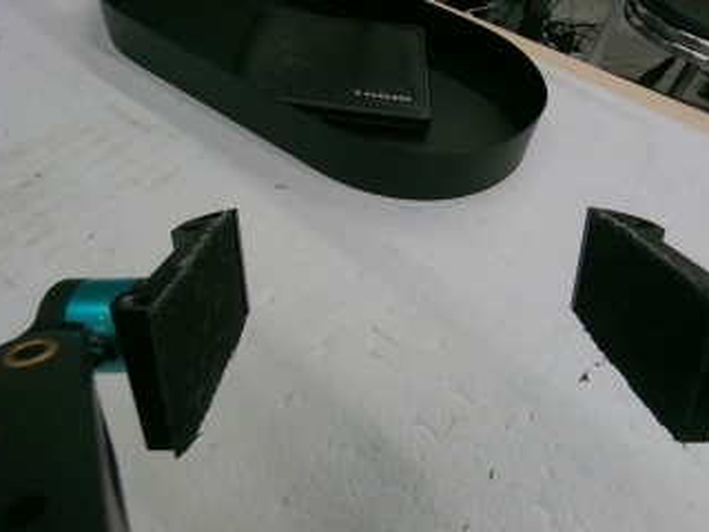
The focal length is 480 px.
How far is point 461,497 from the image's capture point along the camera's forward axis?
5.99 inches

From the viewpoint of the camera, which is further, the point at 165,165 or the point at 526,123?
the point at 526,123

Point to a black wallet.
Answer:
(340,69)

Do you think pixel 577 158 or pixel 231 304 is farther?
pixel 577 158

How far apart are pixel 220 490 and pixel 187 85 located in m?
0.214

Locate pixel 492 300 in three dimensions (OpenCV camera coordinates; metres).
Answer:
(0.059, 0.015, 0.204)

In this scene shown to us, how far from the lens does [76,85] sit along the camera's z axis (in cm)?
27.2

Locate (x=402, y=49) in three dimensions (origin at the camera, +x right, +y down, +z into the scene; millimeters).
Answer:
(30, -135, 298)

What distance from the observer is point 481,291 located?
0.206 meters

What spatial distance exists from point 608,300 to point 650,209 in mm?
191

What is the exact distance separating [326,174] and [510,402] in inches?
5.41

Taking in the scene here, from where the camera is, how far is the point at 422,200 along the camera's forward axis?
0.785 ft

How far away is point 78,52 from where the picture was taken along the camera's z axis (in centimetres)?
29.4

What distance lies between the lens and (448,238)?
8.86 inches

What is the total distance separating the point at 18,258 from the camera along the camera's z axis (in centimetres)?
19.5

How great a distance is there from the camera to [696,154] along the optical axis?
0.958ft

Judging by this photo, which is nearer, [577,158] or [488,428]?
[488,428]

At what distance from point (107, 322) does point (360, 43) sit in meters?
0.266
